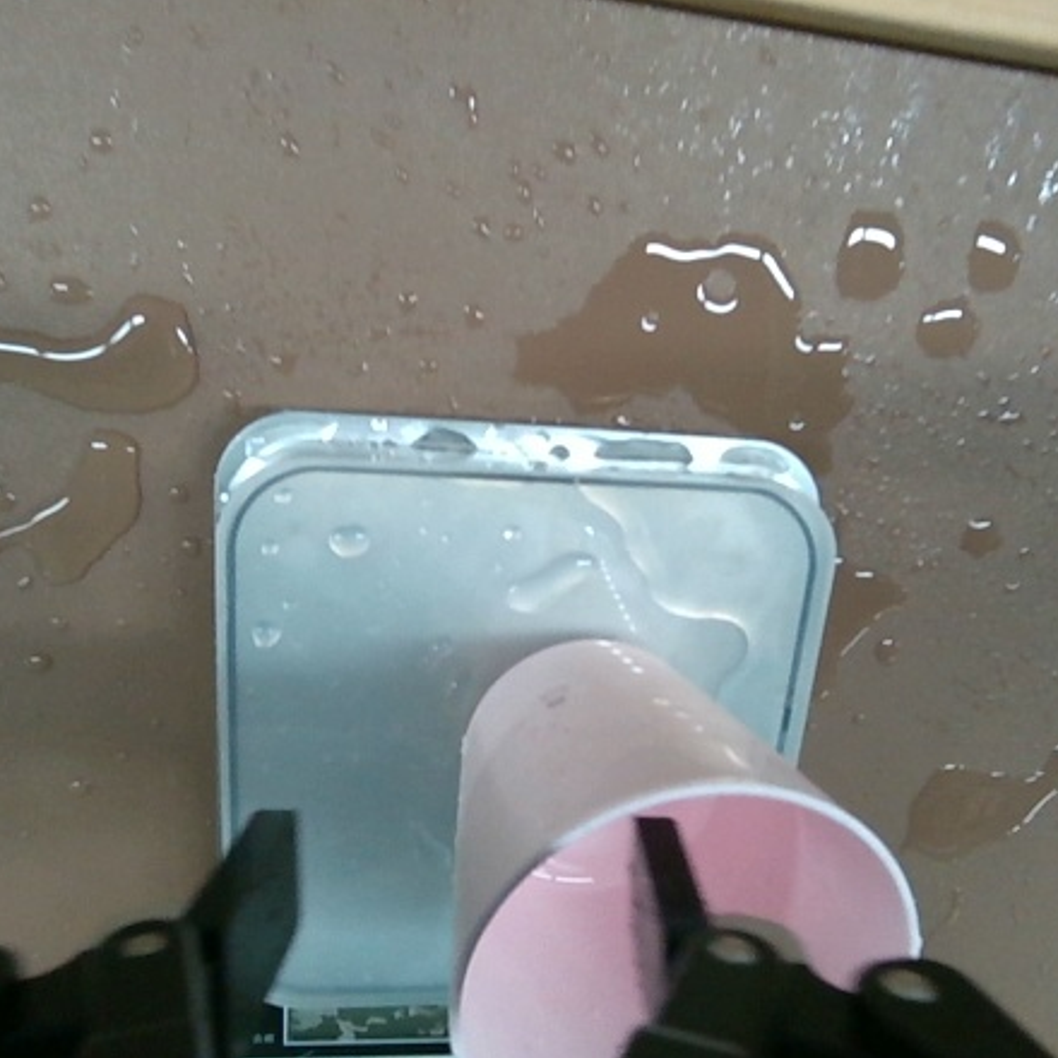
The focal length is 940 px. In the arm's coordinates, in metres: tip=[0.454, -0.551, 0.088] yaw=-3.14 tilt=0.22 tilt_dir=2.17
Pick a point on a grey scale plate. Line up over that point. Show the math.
Grey scale plate: at (371, 650)
Spot straight below the gripper: (463, 894)
Gap right in the picture ≈ -0.016 m
Gap up in the picture ≈ 0.024 m
Picture right, in the arm's axes = (cos(yaw), sin(yaw)) = (cos(-3.14), sin(-3.14)) = (-1.000, -0.002)
Picture up, in the arm's axes = (-sin(yaw), cos(yaw)) = (0.002, -1.000)
Move = gap right * picture right + gap up * picture up = -0.016 * (-1.000, -0.002) + 0.024 * (0.002, -1.000) = (0.016, -0.024) m
Target = tip + move = (0.454, -0.551) + (0.016, -0.024) = (0.470, -0.575) m
Length of the move = sqrt(0.016^2 + (-0.024)^2) = 0.029 m
Lined up already (within 0.02 m)? 0.029 >= 0.02, so no
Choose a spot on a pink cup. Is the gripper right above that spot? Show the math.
Pink cup: at (587, 770)
Spot straight below the gripper: (463, 894)
Gap right in the picture ≈ 0.021 m
Gap up in the picture ≈ 0.027 m
Picture right, in the arm's axes = (cos(yaw), sin(yaw)) = (cos(-3.14), sin(-3.14)) = (-1.000, -0.002)
Picture up, in the arm's axes = (-sin(yaw), cos(yaw)) = (0.002, -1.000)
Move = gap right * picture right + gap up * picture up = 0.021 * (-1.000, -0.002) + 0.027 * (0.002, -1.000) = (-0.021, -0.027) m
Target = tip + move = (0.454, -0.551) + (-0.021, -0.027) = (0.433, -0.578) m
Length of the move = sqrt((-0.021)^2 + (-0.027)^2) = 0.034 m
Lined up (within 0.02 m)? 0.034 >= 0.02, so no
